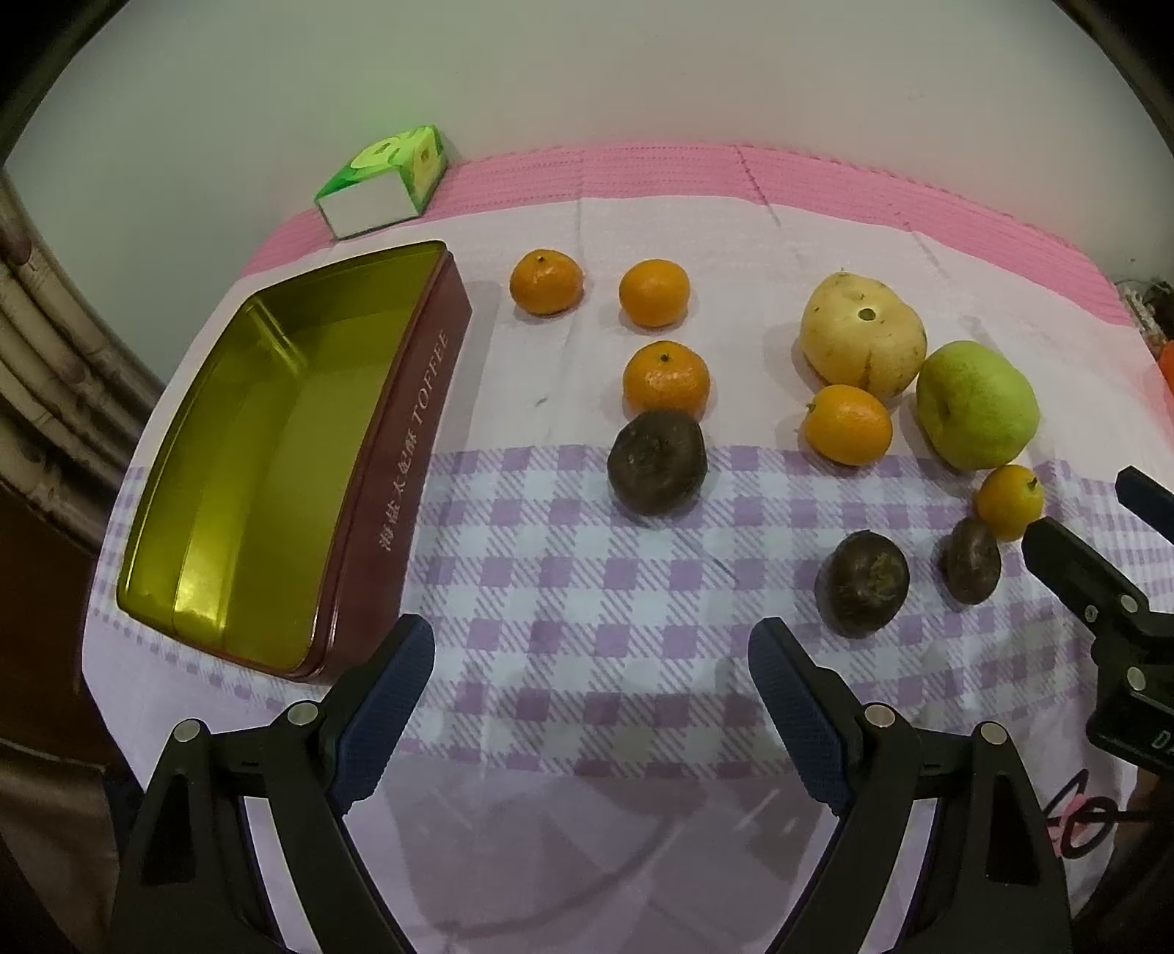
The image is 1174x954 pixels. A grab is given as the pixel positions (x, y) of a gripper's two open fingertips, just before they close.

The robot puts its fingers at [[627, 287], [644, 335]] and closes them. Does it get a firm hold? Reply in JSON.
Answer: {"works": true}

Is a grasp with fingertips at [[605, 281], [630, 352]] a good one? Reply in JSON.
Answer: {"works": false, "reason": "slips"}

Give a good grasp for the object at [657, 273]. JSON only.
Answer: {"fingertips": [[605, 306], [703, 310]]}

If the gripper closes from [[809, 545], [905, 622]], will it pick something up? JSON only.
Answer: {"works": true}

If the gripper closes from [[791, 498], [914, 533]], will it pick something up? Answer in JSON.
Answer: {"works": false, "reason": "misses"}

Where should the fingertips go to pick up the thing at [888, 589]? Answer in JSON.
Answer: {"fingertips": [[822, 524], [890, 652]]}

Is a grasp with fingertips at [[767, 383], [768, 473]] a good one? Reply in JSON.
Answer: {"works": false, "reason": "misses"}

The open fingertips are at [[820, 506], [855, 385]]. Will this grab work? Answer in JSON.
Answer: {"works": true}

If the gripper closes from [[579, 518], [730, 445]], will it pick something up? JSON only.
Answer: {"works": true}

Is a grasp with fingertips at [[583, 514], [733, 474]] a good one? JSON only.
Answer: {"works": true}

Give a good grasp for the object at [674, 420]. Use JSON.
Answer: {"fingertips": [[582, 472], [727, 481]]}

